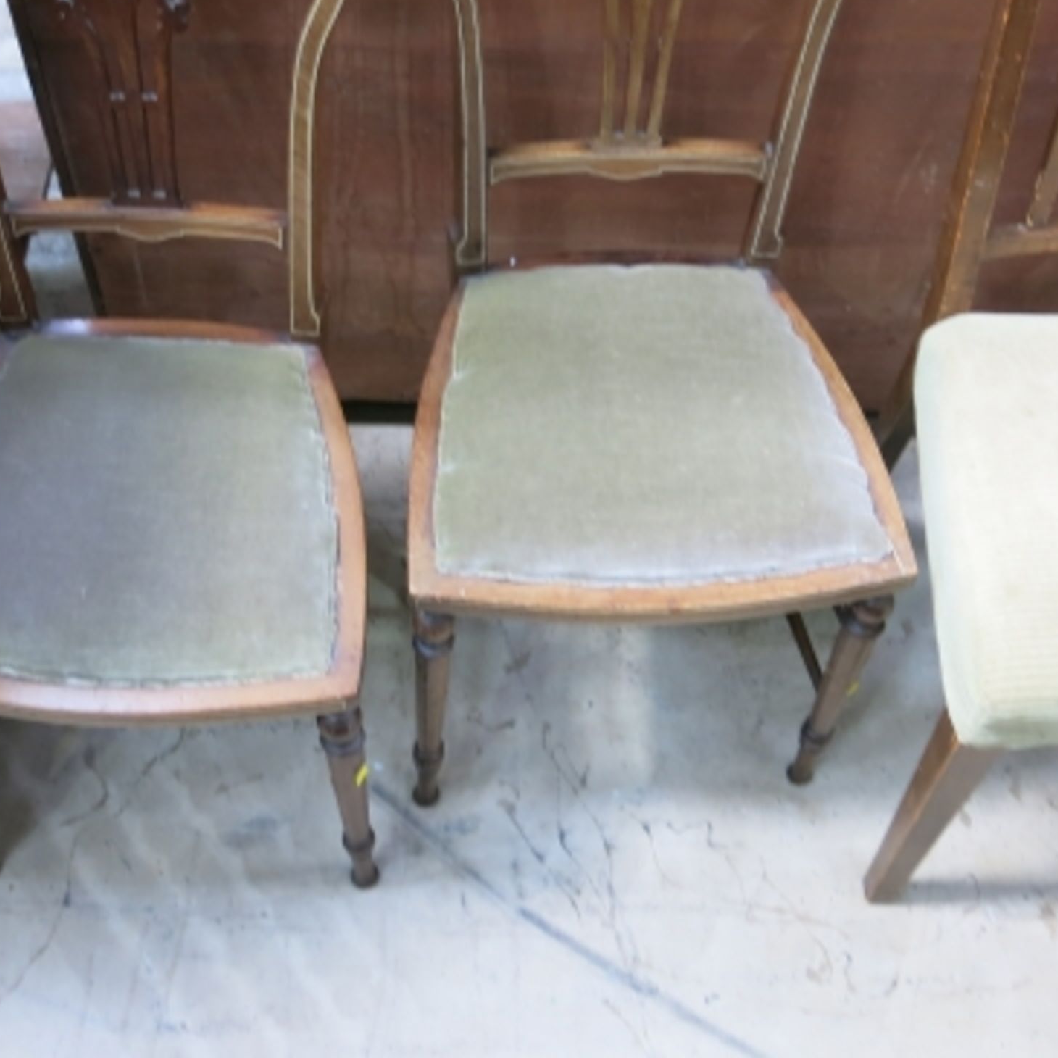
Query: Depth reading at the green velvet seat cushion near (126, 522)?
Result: 1.64 m.
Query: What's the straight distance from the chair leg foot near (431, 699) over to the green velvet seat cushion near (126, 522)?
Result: 0.32 m.
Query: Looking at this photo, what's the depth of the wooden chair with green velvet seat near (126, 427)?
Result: 1.71 m.
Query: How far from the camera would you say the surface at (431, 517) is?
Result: 1.64 m.
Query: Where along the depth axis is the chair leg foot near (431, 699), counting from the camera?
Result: 1.75 m.
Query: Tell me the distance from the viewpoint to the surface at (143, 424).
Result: 1.71 m.
